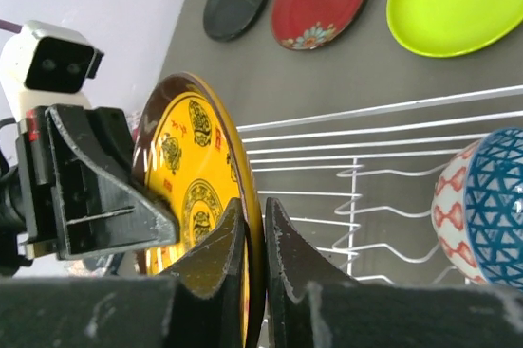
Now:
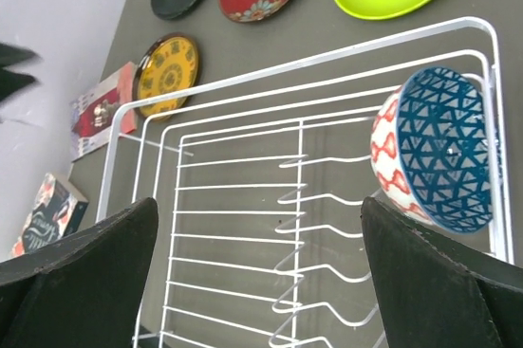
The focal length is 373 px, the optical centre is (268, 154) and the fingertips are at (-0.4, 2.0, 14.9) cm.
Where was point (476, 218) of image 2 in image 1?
out of view
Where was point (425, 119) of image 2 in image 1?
[490, 174]
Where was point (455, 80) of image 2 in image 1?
out of view
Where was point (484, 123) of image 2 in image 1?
out of view
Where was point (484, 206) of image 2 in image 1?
out of view
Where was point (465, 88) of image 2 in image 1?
out of view
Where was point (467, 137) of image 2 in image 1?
out of view
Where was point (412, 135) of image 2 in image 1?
[475, 189]
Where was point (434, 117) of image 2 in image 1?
[500, 171]
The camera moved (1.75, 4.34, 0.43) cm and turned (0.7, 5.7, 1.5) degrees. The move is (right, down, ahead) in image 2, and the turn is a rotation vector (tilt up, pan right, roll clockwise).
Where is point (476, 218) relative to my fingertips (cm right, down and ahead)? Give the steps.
Same point in image 1: out of view, so can't triangulate
Depth by eye ≈ 26.1 cm
Right of the camera ≈ 14.8 cm
Down from the camera ≈ 4.5 cm
Offset = (right, down, depth) − fingertips = (14.8, 4.5, 26.1) − (-0.4, 2.0, 14.9) = (15.2, 2.5, 11.2) cm
Would the fingertips close on that exact spot? no
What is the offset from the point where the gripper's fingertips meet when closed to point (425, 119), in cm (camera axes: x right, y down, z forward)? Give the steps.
Same point in image 1: (490, 174)
Lens distortion: small
Corrected for the turn = (490, 174) rotated by (-0.7, -5.7, -1.5) degrees = (443, 172)
Parallax in y = 172 − 119 = 53 px
Pixels from centre = 172 − 154 = 18 px
Depth = (focal length × move down − pixels from centre × move ahead) ÷ parallax = (373 × 4.34 − 18 × 0.43) ÷ 53 = (1618.82 − 7.74) ÷ 53 = 1611.08 ÷ 53 = 30.4 cm
Right of the camera = (x − centre x) × depth ÷ focal length = (425 − 268) × 30.4 ÷ 373 = 12.8 cm
Down from the camera = (y − centre y) × depth ÷ focal length = (119 − 154) × 30.4 ÷ 373 = -2.9 cm
Offset = (right, down, depth) − fingertips = (12.8, -2.9, 30.4) − (-0.4, 2.0, 14.9) = (13.2, -4.9, 15.5) cm
Would the fingertips close on that exact spot? no
